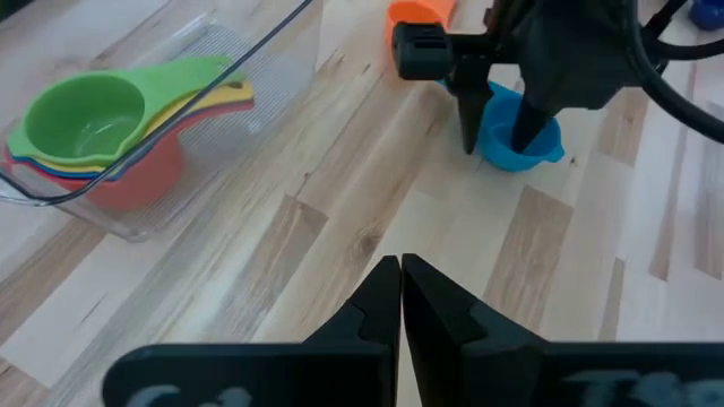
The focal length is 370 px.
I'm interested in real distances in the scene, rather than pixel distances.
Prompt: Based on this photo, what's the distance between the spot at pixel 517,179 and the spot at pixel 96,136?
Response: Roughly 338 mm

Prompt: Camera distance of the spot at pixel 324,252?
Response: Roughly 277 mm

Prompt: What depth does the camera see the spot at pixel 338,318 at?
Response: Roughly 67 mm

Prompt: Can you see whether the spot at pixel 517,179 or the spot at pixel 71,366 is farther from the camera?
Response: The spot at pixel 517,179

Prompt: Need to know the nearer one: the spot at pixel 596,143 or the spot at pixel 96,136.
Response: The spot at pixel 96,136

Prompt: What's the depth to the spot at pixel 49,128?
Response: Roughly 235 mm

